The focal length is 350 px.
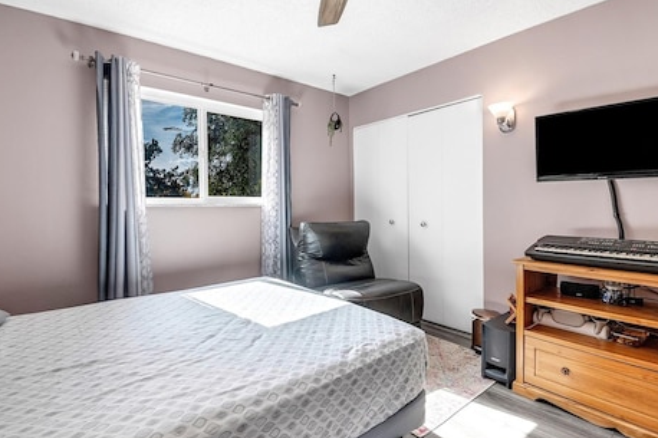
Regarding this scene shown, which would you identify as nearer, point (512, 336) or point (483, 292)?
point (512, 336)

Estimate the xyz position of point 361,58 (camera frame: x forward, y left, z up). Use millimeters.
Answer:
(3202, -293, 1471)

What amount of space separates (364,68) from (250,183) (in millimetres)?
1592

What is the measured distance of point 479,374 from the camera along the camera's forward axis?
251 centimetres

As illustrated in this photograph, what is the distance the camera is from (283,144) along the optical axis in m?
3.48

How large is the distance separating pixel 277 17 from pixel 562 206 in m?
2.46

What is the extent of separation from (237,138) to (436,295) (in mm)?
2483

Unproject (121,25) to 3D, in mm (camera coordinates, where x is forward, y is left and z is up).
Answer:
(2546, 1521, 1420)

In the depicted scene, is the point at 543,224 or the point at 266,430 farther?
the point at 543,224

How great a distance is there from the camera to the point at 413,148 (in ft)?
11.8

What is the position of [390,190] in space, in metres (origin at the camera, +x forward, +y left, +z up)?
(3.85, -0.66, 0.32)

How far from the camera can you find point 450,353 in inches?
113

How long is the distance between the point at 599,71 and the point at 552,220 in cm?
106

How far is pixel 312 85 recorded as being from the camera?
3.89 meters

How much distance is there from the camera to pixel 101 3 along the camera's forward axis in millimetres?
2265

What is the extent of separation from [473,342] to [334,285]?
1229 millimetres

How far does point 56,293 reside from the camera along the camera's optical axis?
2.48m

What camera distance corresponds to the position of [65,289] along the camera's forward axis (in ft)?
8.26

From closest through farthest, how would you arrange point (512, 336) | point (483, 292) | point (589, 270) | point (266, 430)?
point (266, 430) → point (589, 270) → point (512, 336) → point (483, 292)

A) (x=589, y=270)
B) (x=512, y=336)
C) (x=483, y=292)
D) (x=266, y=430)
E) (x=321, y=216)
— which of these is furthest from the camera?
(x=321, y=216)

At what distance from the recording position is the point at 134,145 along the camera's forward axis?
264 cm

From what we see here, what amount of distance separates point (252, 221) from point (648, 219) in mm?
3020

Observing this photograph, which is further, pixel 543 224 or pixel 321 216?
pixel 321 216
